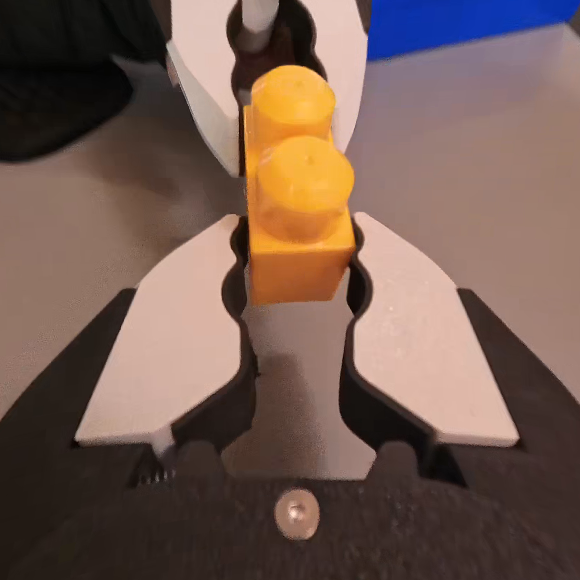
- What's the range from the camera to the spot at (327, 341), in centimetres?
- 20.4cm
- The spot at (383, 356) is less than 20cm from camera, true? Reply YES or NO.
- YES
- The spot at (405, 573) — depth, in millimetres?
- 49mm
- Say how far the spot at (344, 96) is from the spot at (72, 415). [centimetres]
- 13.5cm
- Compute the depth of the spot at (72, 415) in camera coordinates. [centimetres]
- 6.9cm
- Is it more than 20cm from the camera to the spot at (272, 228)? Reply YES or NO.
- NO
